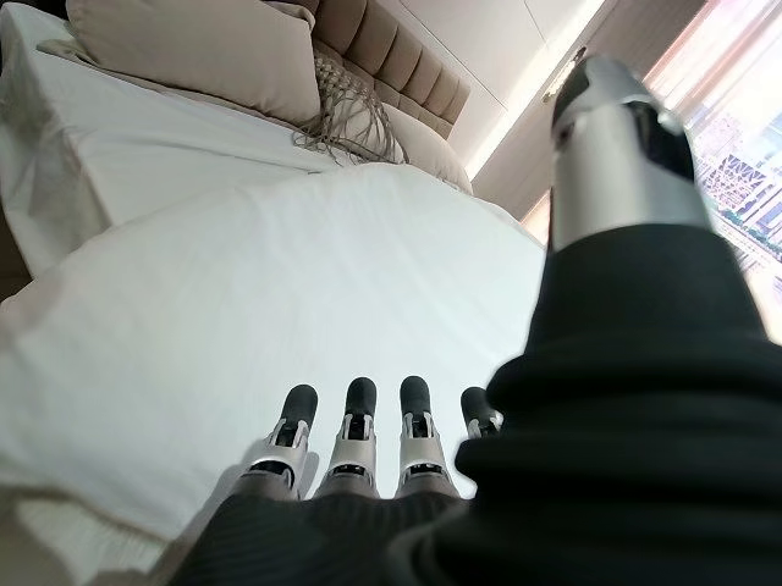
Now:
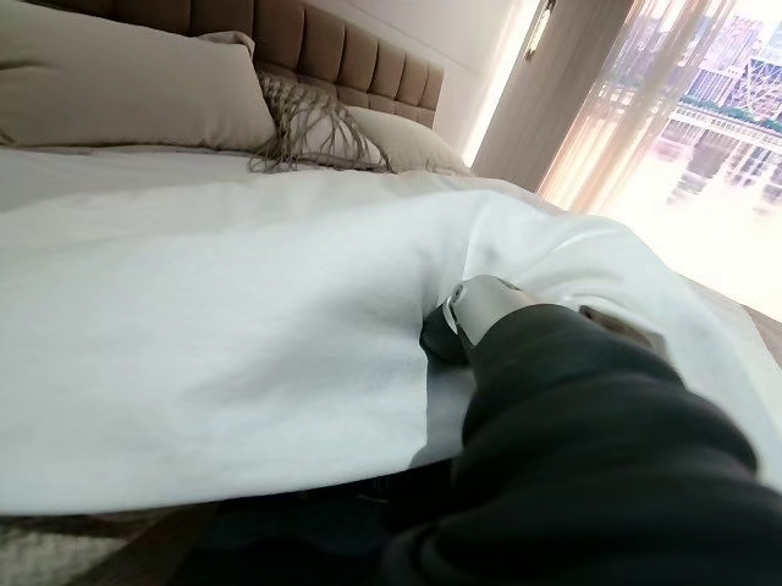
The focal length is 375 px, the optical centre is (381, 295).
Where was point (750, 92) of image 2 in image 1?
[722, 183]
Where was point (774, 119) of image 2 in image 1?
[734, 211]
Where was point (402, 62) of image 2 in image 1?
[437, 74]
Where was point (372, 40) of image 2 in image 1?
[417, 46]
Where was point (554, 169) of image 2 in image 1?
[542, 205]
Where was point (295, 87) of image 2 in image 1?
[343, 73]
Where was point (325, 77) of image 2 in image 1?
[368, 69]
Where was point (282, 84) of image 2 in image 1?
[333, 68]
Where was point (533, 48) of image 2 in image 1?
[552, 92]
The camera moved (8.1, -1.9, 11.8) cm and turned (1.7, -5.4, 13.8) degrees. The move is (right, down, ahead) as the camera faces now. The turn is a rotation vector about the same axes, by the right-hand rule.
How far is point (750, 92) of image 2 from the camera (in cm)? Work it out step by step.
In image 1: (722, 183)
Lens distortion: small
With the camera's turn undone = (722, 183) rotated by (-1.7, 5.4, -13.8) degrees = (748, 97)
Disparity in y = 97 - 92 = 5 px, too small to triangulate
Depth by eye ≈ 178.7 cm
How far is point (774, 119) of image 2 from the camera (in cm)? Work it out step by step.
In image 1: (734, 211)
Lens distortion: small
With the camera's turn undone = (734, 211) rotated by (-1.7, 5.4, -13.8) degrees = (770, 122)
Disparity in x = 770 - 774 = -4 px, too small to triangulate
Depth by eye ≈ 176.3 cm
